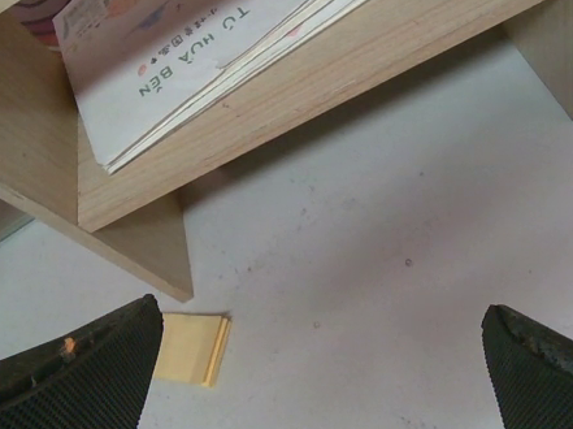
Where along the depth axis is pixel (190, 78), counting from the camera, in meters?
Answer:
Depth: 0.321 metres.
Pick the farther one: pixel (63, 66) or pixel (268, 60).
Answer:
It's pixel (63, 66).
Guess how far pixel (121, 354) is from the lens. Answer in meters.
Answer:
I'd estimate 0.123 metres.
